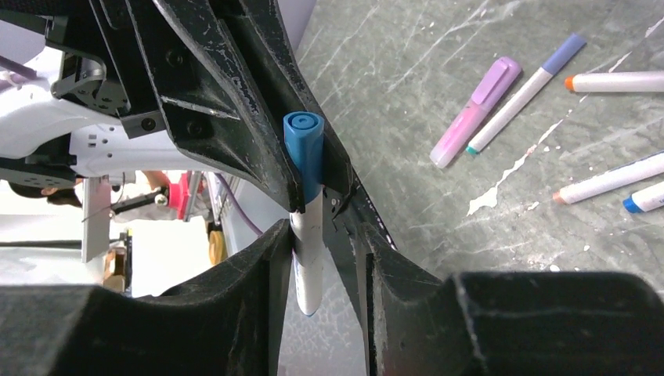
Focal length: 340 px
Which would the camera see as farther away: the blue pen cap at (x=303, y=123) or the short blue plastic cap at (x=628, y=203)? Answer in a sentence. Of the blue pen cap at (x=303, y=123) and the short blue plastic cap at (x=628, y=203), the more distant from the viewpoint is the short blue plastic cap.
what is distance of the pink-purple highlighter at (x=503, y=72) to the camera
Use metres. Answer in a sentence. In camera coordinates, the pink-purple highlighter at (x=503, y=72) has a depth of 0.293 metres.
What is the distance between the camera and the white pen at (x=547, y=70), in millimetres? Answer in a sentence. The white pen at (x=547, y=70) is at a depth of 270 millimetres.
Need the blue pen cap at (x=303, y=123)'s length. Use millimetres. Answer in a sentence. The length of the blue pen cap at (x=303, y=123) is about 26 millimetres.
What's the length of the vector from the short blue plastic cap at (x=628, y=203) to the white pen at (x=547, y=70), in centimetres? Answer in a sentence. Between the short blue plastic cap at (x=628, y=203) and the white pen at (x=547, y=70), the distance is 11.7 centimetres.
